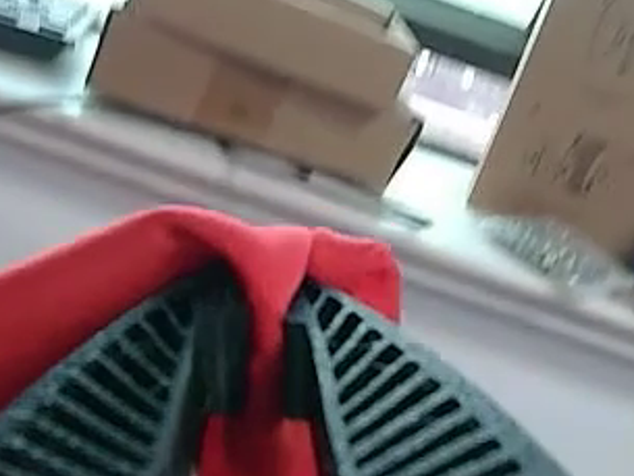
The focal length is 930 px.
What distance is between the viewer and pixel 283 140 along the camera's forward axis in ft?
1.716

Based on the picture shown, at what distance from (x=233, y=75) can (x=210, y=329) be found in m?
0.399

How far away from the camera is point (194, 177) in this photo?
0.507m

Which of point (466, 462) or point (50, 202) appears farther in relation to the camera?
point (50, 202)

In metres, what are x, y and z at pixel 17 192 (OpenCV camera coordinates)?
(-0.166, -0.026, 0.523)

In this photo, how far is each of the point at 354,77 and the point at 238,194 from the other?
9.0 cm

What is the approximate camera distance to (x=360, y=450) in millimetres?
98

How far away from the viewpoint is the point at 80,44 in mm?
558

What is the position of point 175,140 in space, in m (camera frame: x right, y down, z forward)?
(-0.078, -0.054, 0.517)

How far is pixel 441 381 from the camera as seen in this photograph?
0.347ft

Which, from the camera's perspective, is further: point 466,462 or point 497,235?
point 497,235

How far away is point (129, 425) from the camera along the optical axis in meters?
0.102

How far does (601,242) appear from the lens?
56.8 centimetres

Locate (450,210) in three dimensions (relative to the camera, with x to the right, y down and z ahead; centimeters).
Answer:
(8.0, -1.6, 56.2)

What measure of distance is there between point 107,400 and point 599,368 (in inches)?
18.28

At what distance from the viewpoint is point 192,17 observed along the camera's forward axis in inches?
19.07

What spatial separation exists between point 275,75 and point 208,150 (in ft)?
0.185

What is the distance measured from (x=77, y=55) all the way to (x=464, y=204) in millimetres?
253

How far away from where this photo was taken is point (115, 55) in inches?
19.55

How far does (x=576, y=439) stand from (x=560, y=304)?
87mm
